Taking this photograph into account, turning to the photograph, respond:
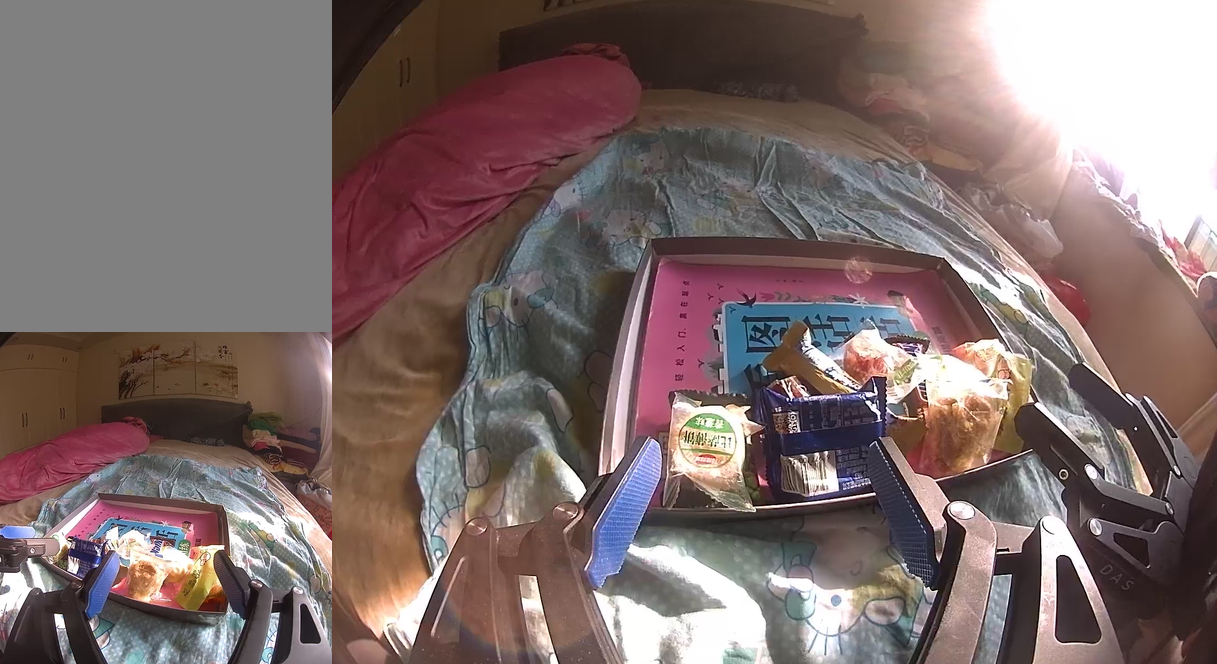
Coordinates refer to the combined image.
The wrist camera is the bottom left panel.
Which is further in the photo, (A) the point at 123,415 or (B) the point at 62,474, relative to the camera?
(A) the point at 123,415

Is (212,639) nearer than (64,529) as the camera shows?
Yes

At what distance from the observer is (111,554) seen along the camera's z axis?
9.9 centimetres

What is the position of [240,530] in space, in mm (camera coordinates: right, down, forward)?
(145, 61, 276)

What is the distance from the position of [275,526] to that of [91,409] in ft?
9.706

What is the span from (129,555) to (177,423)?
2030 mm

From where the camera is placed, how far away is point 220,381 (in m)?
1.650

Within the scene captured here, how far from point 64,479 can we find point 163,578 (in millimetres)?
647

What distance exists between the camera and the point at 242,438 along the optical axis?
1706 mm

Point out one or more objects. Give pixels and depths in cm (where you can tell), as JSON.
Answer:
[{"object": "clear-wrapped brown cake", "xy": [143, 574]}, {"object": "pink duvet", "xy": [67, 454], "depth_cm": 60.3}, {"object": "yellow packet", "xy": [197, 584], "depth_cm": 14.8}]

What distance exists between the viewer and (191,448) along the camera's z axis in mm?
1294

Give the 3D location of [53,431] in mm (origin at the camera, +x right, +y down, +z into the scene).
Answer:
(-1835, -1134, 1918)

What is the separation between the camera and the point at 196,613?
0.117m

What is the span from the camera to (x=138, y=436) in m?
1.017

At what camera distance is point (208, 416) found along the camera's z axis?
69.16 inches

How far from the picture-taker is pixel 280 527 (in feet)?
0.913

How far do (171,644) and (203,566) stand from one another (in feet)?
0.327

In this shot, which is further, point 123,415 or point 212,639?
point 123,415
